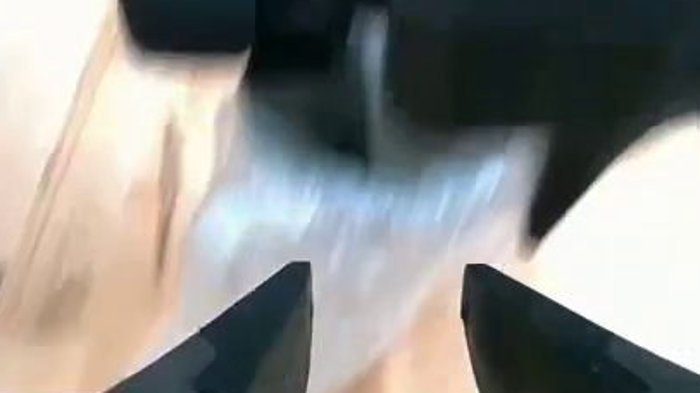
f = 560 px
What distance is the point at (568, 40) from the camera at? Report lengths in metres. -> roughly 0.086 metres
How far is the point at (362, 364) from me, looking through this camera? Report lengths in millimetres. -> roughly 223 millimetres
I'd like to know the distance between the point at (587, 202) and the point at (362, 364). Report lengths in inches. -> roughly 5.2 inches
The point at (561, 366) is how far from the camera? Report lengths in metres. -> roughly 0.069 metres
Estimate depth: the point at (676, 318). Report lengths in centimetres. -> roughly 23.3 centimetres
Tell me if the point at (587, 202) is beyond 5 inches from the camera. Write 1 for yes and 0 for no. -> 1
